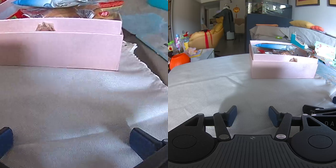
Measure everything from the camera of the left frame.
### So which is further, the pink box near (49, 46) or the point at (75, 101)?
the pink box near (49, 46)

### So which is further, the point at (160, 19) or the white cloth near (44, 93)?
the point at (160, 19)

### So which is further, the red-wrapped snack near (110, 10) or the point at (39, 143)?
the red-wrapped snack near (110, 10)

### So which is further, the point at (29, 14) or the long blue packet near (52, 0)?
the point at (29, 14)

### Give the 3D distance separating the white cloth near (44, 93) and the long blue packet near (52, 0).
13.4 cm

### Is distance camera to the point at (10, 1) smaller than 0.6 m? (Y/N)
Y

